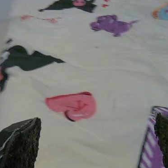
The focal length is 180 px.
Prompt: The pink heart seen at (72,105) width? Use a full sentence.
Response: The span of the pink heart seen at (72,105) from edge to edge is 6.4 cm.

Prompt: Need depth of the pink heart seen at (72,105) from the camera. Use a full sentence.
Response: The estimated depth of the pink heart seen at (72,105) from the camera is 27.2 cm.

